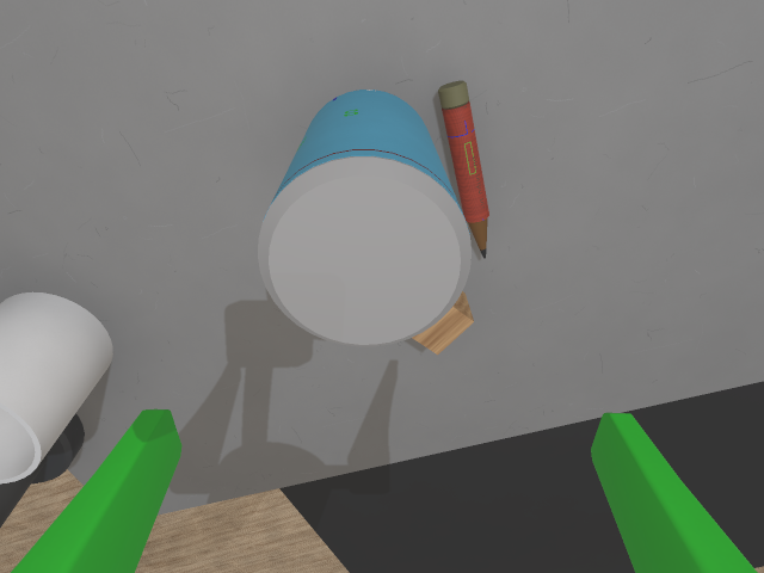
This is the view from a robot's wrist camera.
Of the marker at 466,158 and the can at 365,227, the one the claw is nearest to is the can.
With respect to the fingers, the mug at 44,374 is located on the left.
